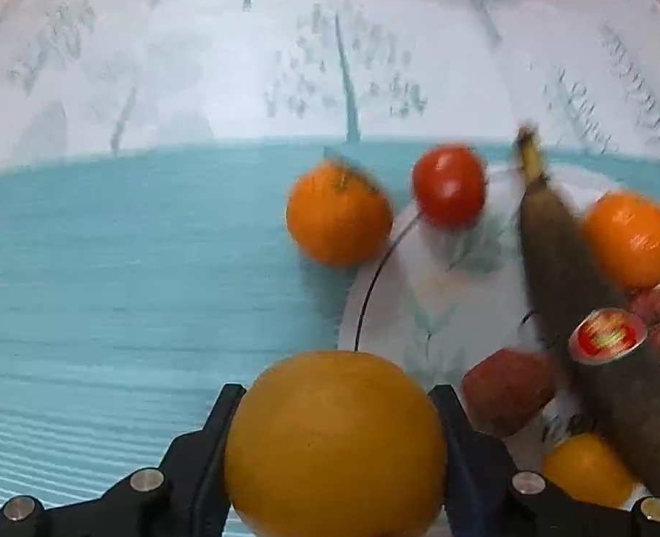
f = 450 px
pixel (145, 350) distance from viewpoint	16.6 cm
closest to lens, pixel (223, 8) or the white plate @ (392, 292)	the white plate @ (392, 292)
sensor-to-pixel (375, 466) distance	7.9 cm
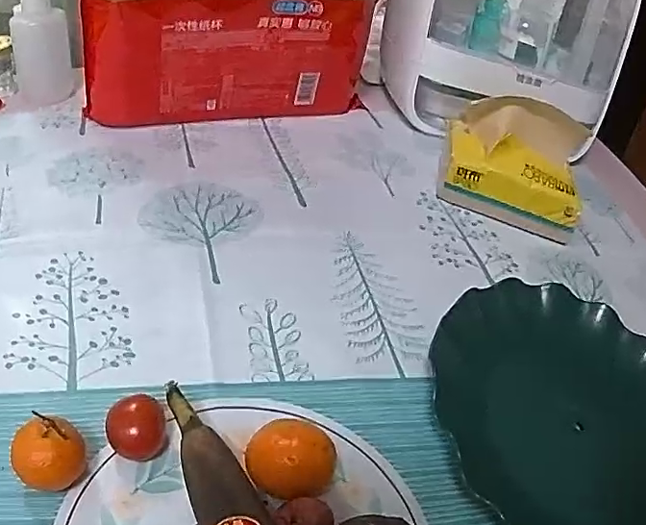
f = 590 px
the stemmed mandarin @ (49, 453) distance from viewpoint	25.3 cm
closest to lens, pixel (522, 66) or pixel (276, 508)	pixel (276, 508)
sensor-to-pixel (613, 56) distance	60.2 cm
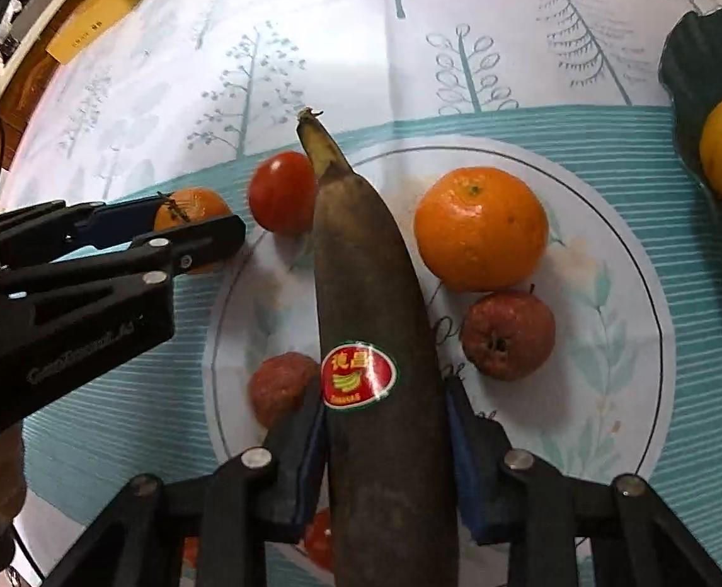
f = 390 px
the dark overripe banana @ (377, 355) distance from viewpoint	9.6 cm
closest to lens, the red apple @ (506, 333) or the mandarin @ (189, 209)	the red apple
sensor-to-tomato @ (281, 191) distance	15.2 cm
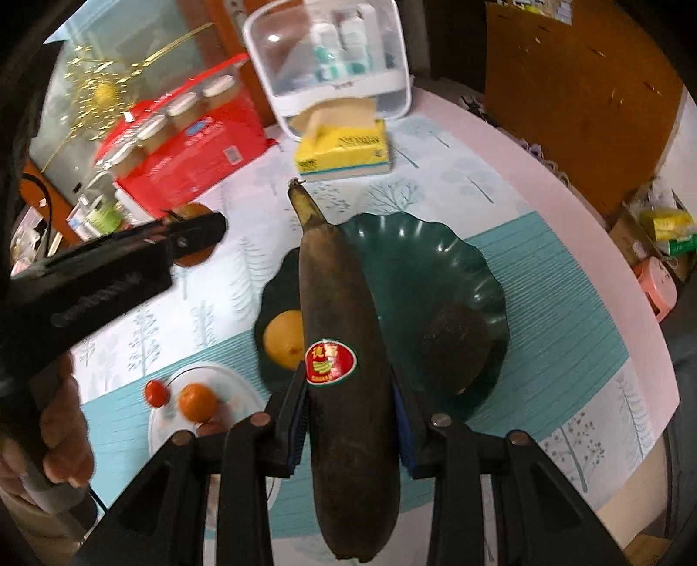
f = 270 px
the red tomato @ (157, 392) distance from viewpoint	24.8 cm
closest to lens, the yellow tissue box @ (344, 148) or the white plate @ (235, 383)	the white plate
sensor-to-pixel (220, 440) distance	6.8 cm
